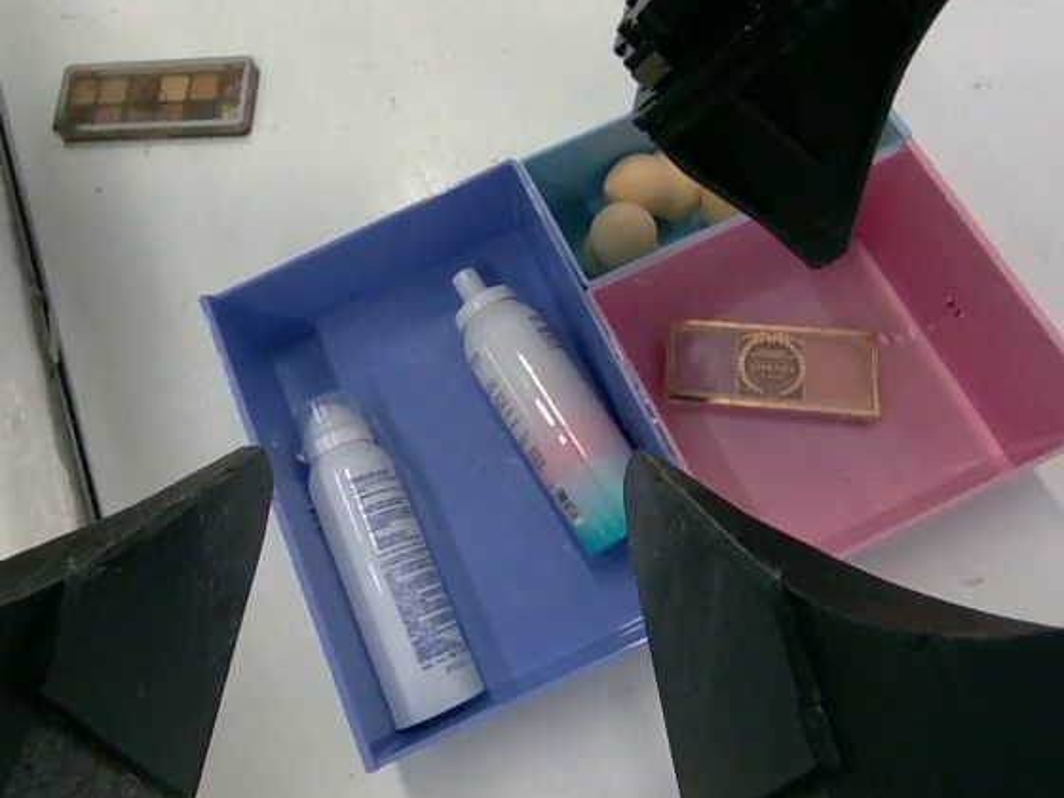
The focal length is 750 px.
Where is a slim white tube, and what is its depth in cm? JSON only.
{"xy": [390, 567], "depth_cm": 34.0}
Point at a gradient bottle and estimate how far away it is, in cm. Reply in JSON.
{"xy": [540, 413], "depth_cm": 35.1}
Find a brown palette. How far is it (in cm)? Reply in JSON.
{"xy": [156, 95], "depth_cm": 47.8}
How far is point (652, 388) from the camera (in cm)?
39.0
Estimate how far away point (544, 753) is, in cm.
35.2
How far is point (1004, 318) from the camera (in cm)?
32.5
